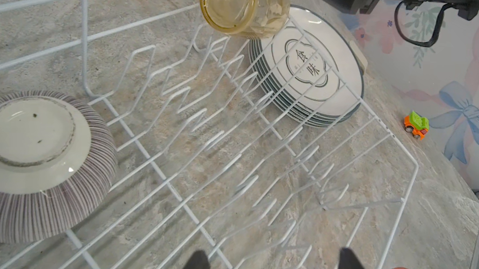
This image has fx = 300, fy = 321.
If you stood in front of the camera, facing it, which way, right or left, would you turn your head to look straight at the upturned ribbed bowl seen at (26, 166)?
right

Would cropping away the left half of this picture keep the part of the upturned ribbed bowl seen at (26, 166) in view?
no

